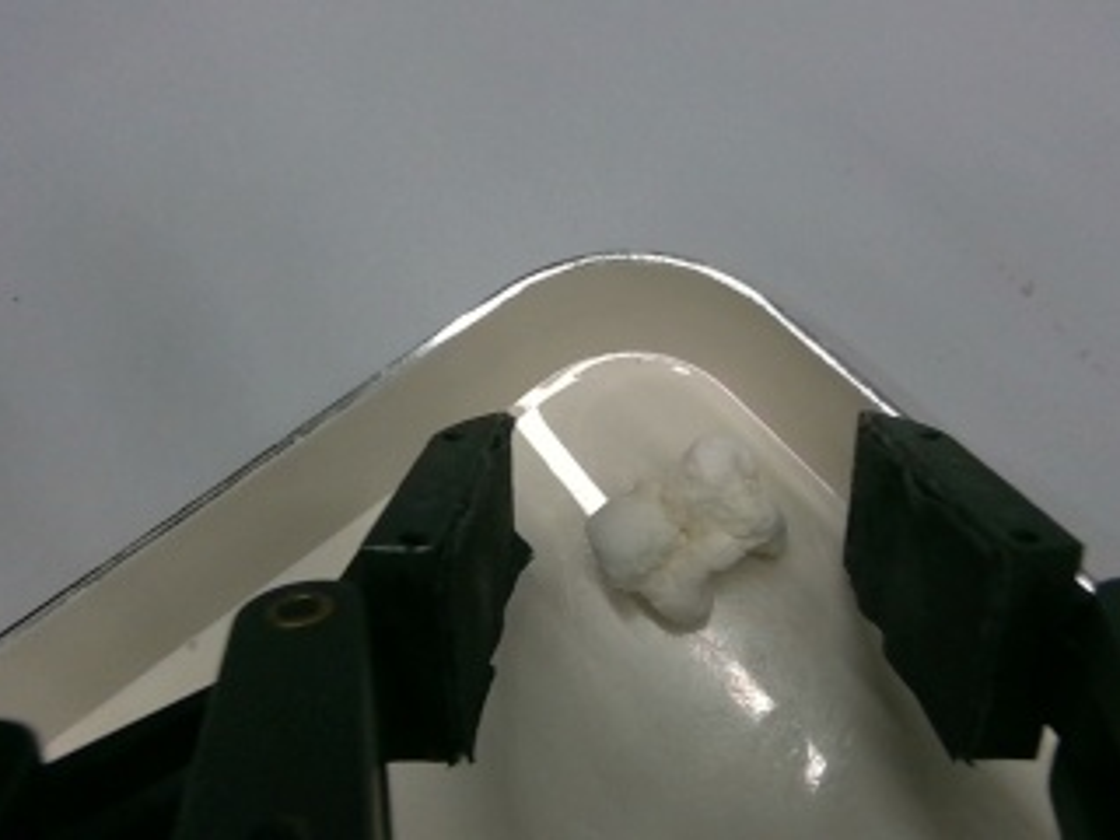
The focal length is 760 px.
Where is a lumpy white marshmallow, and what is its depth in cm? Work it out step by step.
Location: (684, 523)
Edge pixels: (616, 589), (765, 485)
Size in the image = √((765 - 616)² + (589 - 485)²) = 182 px
Real size ≈ 2.5 cm
Depth = focal length × real size / size in the image = 760 × 2.5 / 182 = 10.4 cm
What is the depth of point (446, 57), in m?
0.175
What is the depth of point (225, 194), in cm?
16.1
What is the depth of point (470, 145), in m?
0.161
